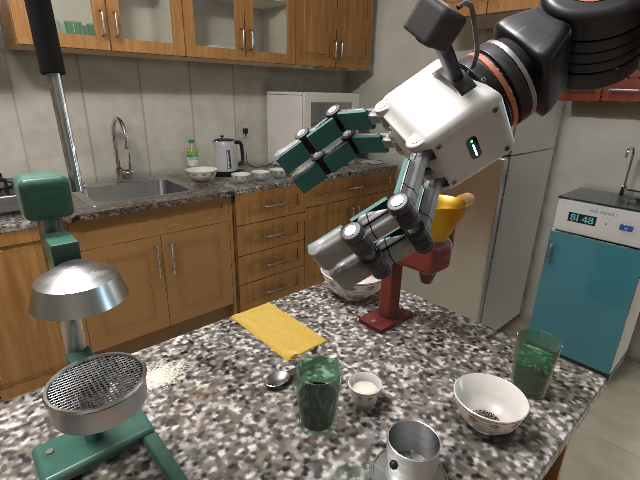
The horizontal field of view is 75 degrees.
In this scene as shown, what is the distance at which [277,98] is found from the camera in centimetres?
273.8

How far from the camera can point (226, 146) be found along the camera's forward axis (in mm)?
2486

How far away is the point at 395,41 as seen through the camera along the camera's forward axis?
9.619 feet

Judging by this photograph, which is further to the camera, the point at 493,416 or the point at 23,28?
the point at 23,28

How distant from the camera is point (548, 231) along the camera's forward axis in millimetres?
2436

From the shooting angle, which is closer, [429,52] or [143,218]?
[143,218]

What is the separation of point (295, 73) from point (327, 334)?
2533mm

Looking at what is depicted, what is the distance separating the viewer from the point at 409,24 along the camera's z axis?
0.246 m

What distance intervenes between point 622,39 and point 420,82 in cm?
12.8

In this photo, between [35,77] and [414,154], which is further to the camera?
[35,77]

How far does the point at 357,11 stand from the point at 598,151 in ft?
5.725

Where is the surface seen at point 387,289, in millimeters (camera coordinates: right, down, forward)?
(152, 111, 929)

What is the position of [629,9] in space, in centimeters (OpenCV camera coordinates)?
(18.7, -13.9, 24.9)

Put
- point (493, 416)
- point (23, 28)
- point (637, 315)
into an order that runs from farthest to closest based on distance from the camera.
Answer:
point (637, 315) → point (23, 28) → point (493, 416)

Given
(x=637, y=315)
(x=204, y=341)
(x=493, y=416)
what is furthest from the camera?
(x=637, y=315)

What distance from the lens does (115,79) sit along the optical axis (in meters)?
2.239

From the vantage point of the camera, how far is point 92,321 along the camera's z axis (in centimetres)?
192.4

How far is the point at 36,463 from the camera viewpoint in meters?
0.569

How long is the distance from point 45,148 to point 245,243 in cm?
112.0

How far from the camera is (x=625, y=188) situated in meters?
2.031

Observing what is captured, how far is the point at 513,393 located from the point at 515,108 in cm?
55.8

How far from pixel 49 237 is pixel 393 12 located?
9.893 feet

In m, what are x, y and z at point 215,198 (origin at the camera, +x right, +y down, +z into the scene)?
(-0.541, -0.215, 2.140)
